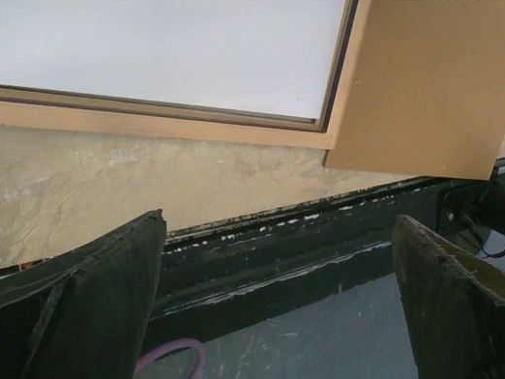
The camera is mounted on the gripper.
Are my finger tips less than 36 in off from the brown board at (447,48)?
Yes.
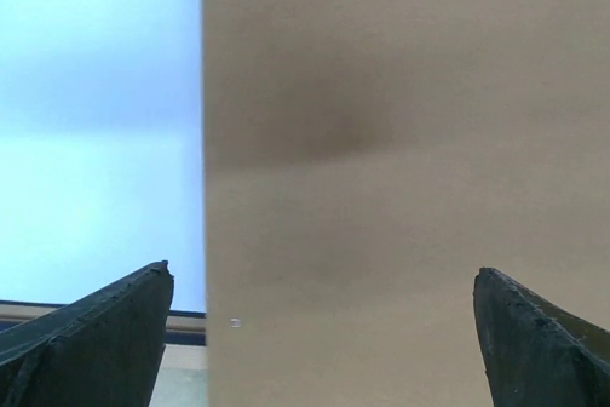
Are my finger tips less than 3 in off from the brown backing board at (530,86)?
No.
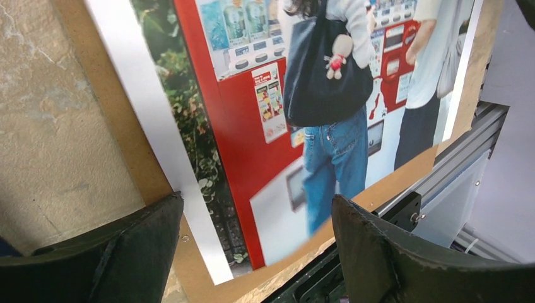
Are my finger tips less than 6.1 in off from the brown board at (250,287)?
Yes.
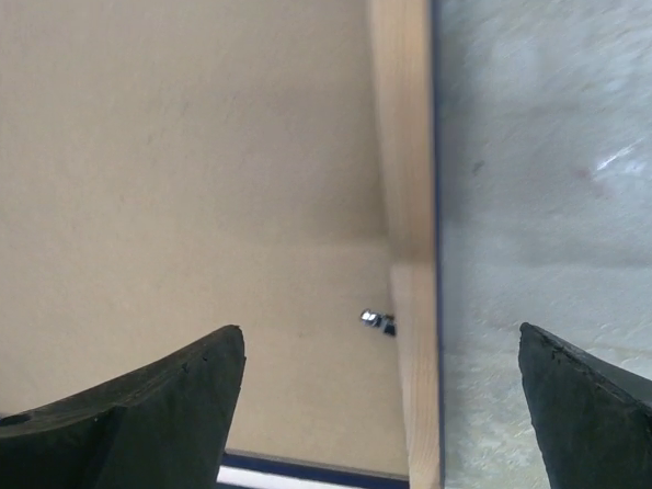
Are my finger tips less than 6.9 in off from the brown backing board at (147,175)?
Yes.
